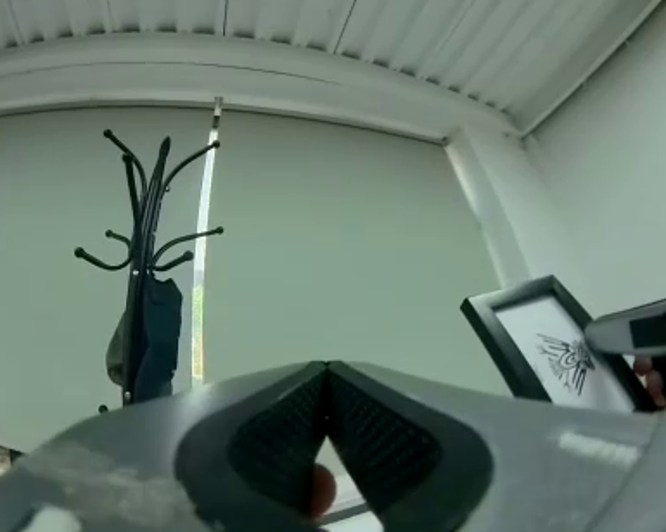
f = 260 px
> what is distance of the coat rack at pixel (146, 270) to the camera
Close to 48 centimetres.
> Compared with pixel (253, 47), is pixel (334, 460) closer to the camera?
yes
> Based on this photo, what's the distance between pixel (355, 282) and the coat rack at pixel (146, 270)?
My estimate is 89 centimetres.
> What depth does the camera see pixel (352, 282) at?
That's 120 centimetres.
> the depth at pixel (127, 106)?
I'd estimate 109 centimetres.
